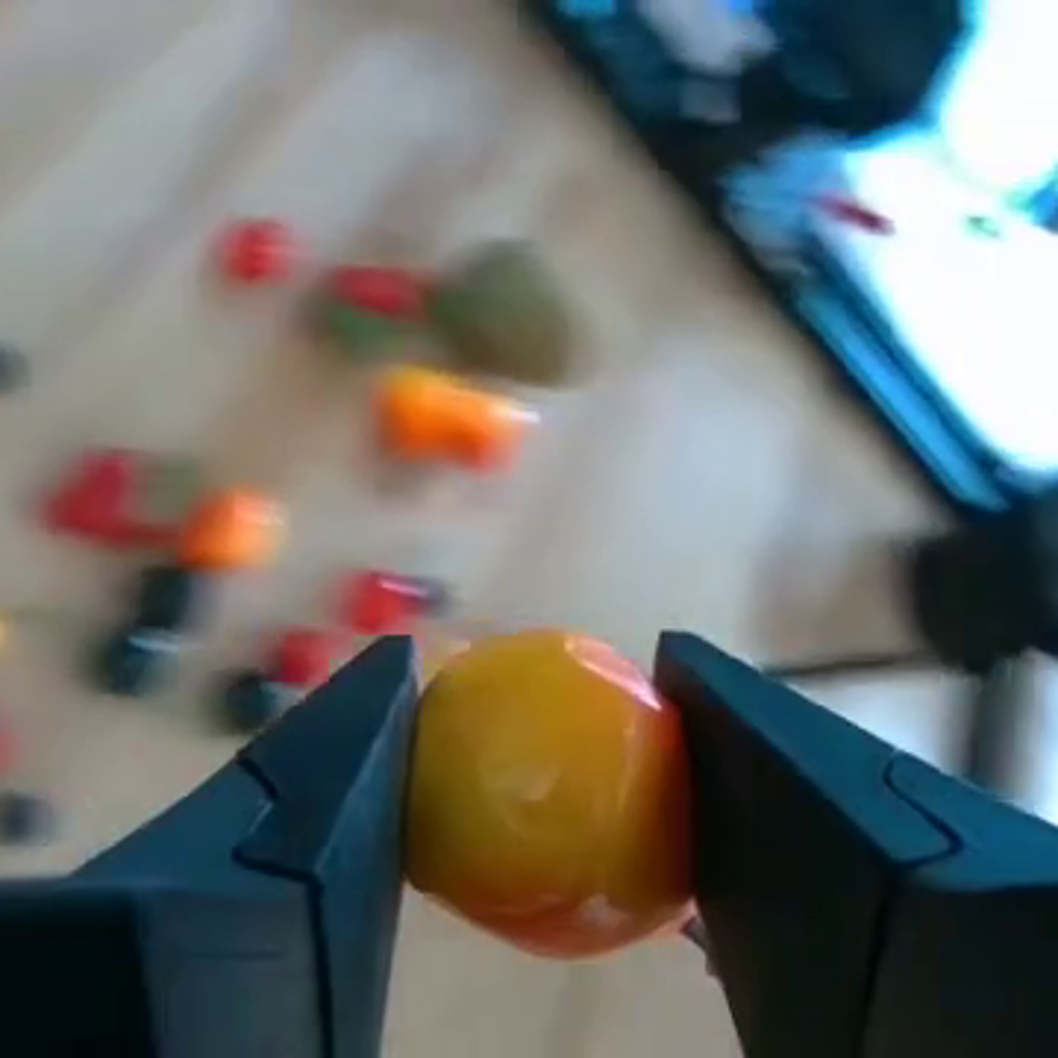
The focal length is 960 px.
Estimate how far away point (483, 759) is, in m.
0.089
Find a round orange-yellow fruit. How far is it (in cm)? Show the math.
Pixel: (542, 794)
Edge pixels: (549, 630), (549, 956)
Size in pixels = 956 - 630 = 326 px
Real size ≈ 3.1 cm
Depth = focal length × real size / size in pixels = 960 × 3.1 / 326 = 9.1 cm
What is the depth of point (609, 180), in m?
0.505
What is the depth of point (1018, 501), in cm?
54.2
